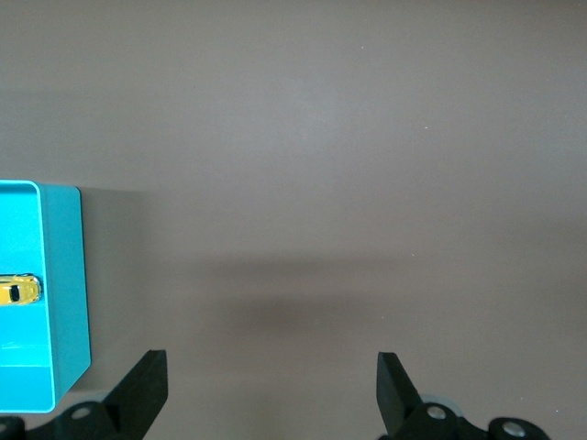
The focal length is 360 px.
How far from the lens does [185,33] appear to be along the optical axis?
510 mm

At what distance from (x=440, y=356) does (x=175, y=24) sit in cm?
65.5

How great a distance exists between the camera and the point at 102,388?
0.60m

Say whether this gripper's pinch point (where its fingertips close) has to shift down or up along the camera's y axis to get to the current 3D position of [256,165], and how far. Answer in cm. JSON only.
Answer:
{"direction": "up", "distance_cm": 15.1}

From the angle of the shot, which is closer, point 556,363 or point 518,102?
point 518,102

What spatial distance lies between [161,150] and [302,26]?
0.28m

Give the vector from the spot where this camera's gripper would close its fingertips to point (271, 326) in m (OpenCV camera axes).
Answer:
(-0.029, 0.105, 0.413)

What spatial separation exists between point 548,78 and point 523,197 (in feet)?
0.58

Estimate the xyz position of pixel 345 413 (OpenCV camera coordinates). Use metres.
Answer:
(0.083, 0.322, 0.598)

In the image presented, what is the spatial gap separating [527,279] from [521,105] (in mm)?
268

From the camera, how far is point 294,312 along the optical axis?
1.880ft

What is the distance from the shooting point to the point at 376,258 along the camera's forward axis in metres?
0.56

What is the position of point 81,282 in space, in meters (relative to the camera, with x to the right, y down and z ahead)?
(-0.338, 0.092, 0.554)

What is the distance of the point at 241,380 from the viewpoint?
23.33 inches

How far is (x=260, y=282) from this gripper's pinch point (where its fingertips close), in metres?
0.41

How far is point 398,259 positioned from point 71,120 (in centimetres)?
54.1

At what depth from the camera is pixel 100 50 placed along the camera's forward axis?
514mm

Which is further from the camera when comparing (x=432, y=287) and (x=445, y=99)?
(x=432, y=287)

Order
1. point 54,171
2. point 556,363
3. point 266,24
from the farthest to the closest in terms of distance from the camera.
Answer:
point 556,363 > point 54,171 > point 266,24

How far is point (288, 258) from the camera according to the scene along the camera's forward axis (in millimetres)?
560

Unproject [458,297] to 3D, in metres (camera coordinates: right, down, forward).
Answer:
(0.258, 0.117, 0.565)

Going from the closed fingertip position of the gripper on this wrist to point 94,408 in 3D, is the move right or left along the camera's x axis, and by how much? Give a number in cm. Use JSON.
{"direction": "left", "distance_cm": 5.1}

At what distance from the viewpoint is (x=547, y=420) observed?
23.35 inches

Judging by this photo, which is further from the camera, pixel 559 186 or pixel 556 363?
pixel 556 363

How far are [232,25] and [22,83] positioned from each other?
1.061 ft

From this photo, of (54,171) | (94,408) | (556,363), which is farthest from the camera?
(556,363)

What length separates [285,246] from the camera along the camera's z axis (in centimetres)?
55.7
